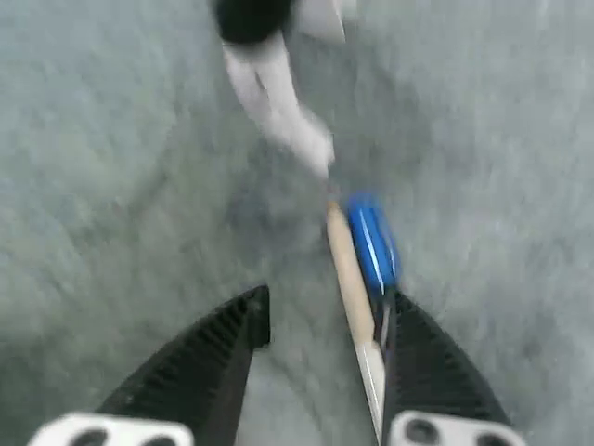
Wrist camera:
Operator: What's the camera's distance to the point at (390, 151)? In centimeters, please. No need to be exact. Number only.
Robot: 21
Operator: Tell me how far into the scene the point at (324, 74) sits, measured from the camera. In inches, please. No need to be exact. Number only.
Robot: 9
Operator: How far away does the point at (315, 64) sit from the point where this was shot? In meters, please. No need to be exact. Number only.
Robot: 0.22
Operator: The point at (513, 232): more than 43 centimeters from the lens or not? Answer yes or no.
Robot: no
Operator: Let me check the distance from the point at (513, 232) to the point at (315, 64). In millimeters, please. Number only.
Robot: 134
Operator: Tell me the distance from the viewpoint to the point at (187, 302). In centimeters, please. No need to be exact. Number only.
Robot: 18
